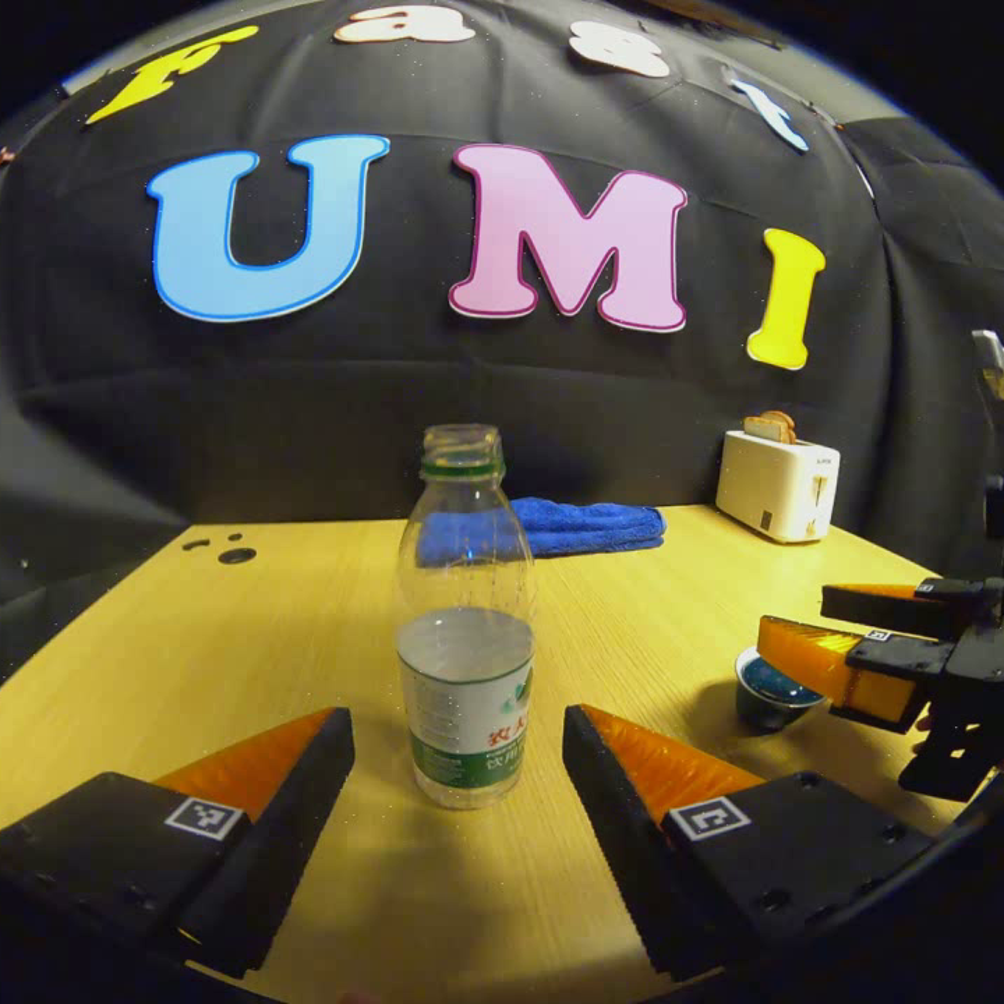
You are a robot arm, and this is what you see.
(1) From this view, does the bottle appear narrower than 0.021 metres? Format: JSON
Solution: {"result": false}
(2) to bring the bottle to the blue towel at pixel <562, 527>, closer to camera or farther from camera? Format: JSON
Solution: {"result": "farther"}
